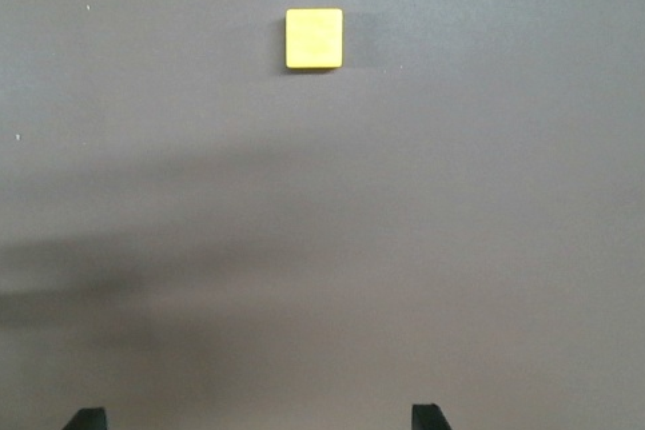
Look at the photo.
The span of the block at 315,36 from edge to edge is 5.1cm.
